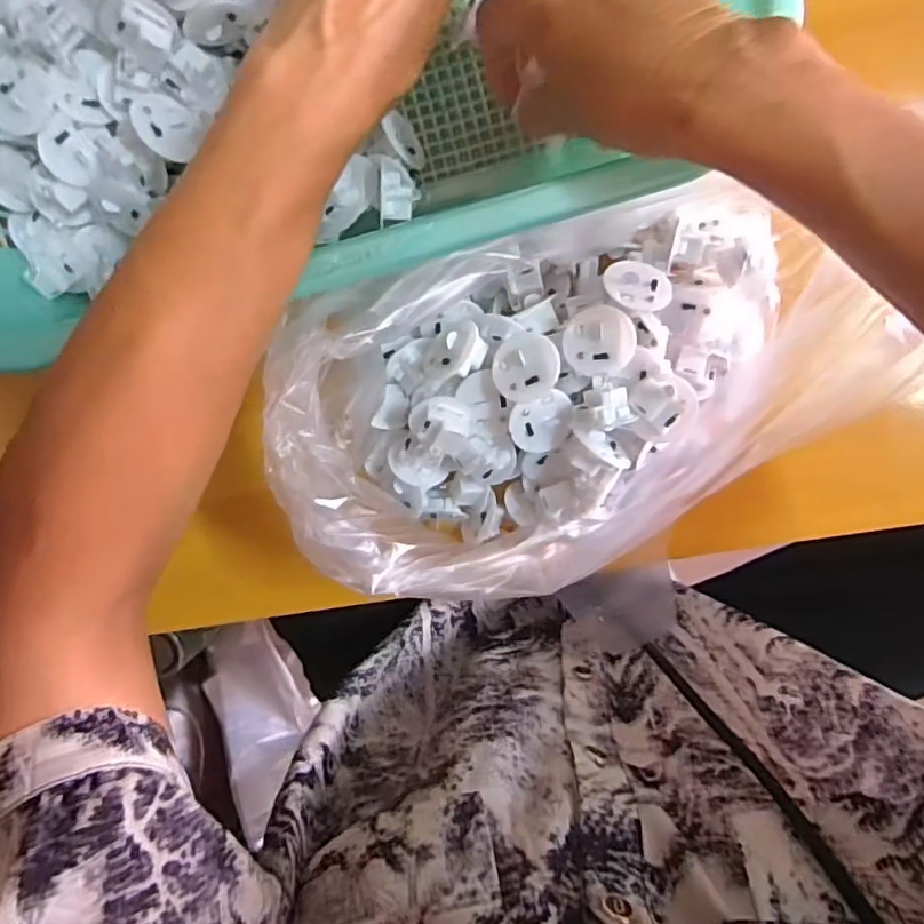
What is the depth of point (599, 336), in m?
0.31
